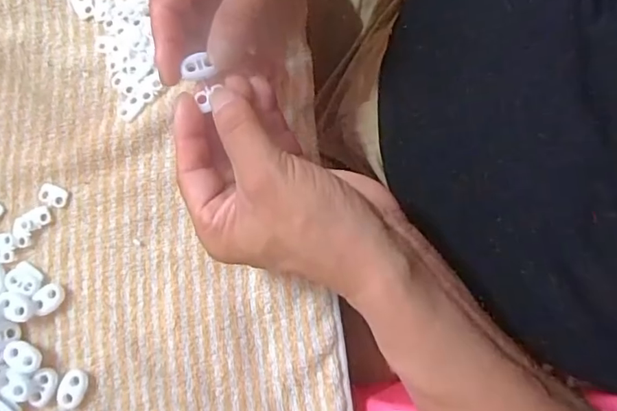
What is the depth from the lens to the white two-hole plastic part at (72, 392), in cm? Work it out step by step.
Opposite edges: (81, 369), (62, 409)
Real span across the view ≈ 2.6 cm
Span in the image = sqrt((81 - 62)^2 + (409 - 369)^2) = 44 px
Focal length ≈ 500 px
Depth = focal length * real span / span in the image = 500 * 2.6 / 44 = 29.5 cm
